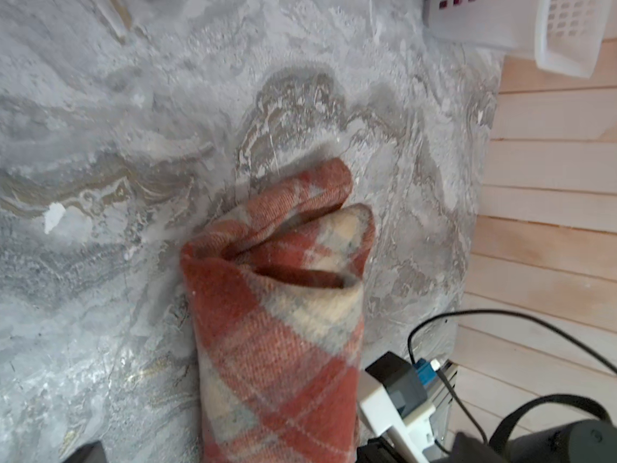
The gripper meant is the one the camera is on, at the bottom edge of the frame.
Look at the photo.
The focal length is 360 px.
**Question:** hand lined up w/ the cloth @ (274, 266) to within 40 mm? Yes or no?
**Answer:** yes

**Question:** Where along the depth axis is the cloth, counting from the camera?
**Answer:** Approximately 223 mm.

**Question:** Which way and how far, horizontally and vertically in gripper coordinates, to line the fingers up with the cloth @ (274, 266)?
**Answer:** 2 mm to the left / 21 mm down.

